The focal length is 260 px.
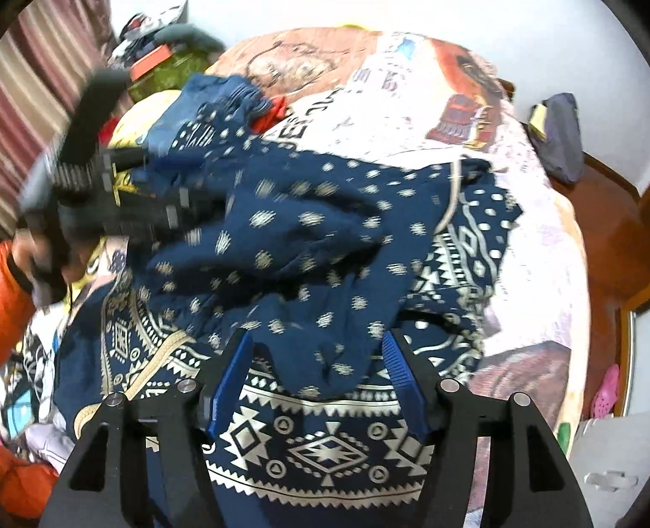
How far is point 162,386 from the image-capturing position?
13.5 cm

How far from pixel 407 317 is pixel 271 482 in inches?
5.54

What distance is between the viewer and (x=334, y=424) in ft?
0.437

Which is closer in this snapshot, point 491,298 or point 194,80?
point 491,298

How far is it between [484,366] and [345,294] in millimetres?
122

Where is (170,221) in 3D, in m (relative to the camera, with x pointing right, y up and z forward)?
(-0.098, 0.028, 0.144)

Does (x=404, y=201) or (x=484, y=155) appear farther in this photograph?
(x=484, y=155)

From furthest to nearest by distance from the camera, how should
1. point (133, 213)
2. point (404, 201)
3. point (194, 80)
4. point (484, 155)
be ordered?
point (194, 80) → point (484, 155) → point (404, 201) → point (133, 213)

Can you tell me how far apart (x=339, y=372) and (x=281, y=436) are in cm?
5.3

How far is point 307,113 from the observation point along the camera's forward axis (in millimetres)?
365

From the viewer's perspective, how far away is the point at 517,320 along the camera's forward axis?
170 mm

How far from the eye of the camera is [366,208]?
7.13 inches

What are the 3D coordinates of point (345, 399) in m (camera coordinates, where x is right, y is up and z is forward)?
(0.013, -0.081, 0.142)

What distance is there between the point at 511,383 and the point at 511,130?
1.439 ft

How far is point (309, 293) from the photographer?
0.556 ft

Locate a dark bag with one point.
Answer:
[560,134]

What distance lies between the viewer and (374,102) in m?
0.342

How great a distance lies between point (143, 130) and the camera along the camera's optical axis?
43.8 cm
